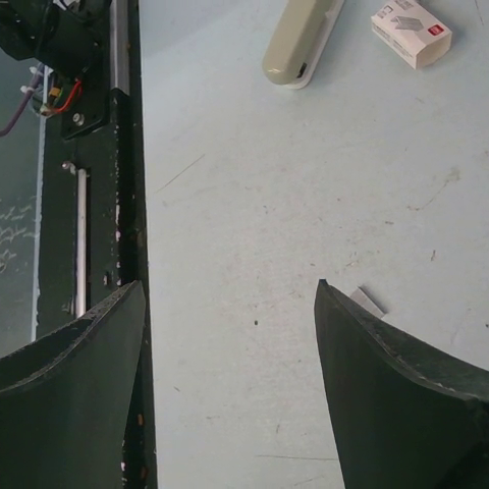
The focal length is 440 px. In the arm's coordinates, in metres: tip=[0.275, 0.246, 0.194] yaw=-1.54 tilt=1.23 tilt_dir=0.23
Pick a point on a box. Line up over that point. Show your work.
Box: at (408, 25)
Going straight down, the gripper lands at: (359, 333)
Gap right in the image ~ 0.059 m
Gap up in the image ~ 0.211 m
Image right, in the arm's axes = (cos(yaw), sin(yaw)) = (cos(-1.54), sin(-1.54)) = (0.031, -1.000)
Image up, in the arm's axes = (-sin(yaw), cos(yaw)) = (1.000, 0.031)
Move = gap right * image right + gap up * image up = 0.059 * (0.031, -1.000) + 0.211 * (1.000, 0.031) = (0.213, -0.052) m
Target = tip + move = (0.275, 0.246) + (0.213, -0.052) = (0.488, 0.194) m
Distance to move = sqrt(0.213**2 + (-0.052)**2) = 0.219 m
Already lined up (within 0.02 m)? 0.219 >= 0.02, so no
